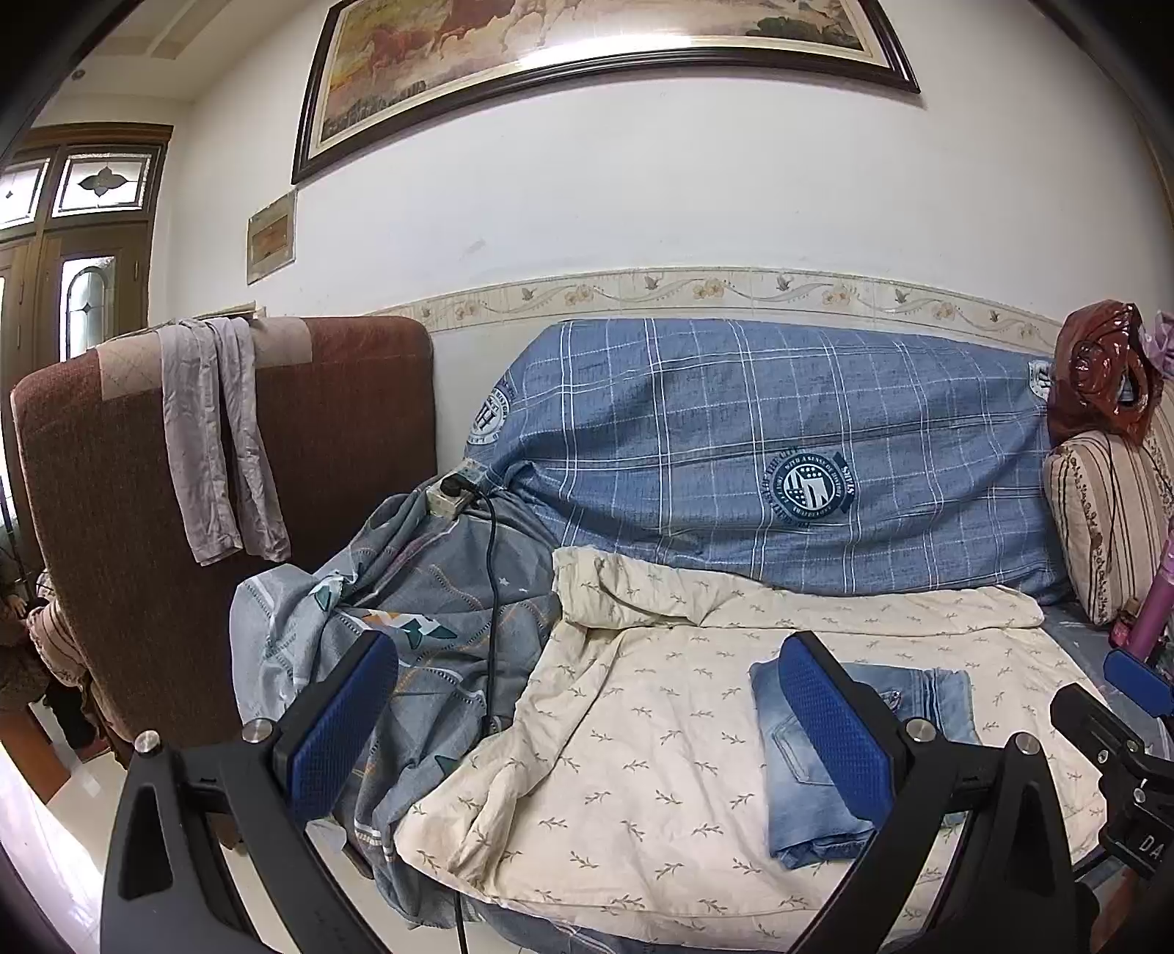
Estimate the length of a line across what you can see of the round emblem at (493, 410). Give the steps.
Actual span ≈ 11.9 cm
Endpoints: (477, 445), (503, 391)
Apparent span = √((503 - 477)² + (445 - 391)²) = 60 px
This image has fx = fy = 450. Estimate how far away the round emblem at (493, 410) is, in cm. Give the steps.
Distance = focal length · actual span / apparent span = 450 · 11.9 / 60 = 89.2 cm
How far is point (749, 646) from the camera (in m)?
0.564
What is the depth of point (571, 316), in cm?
100.9
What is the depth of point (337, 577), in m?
0.408
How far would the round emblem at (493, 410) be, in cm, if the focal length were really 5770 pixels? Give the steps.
Distance = focal length · actual span / apparent span = 5770 · 11.9 / 60 = 1144.4 cm
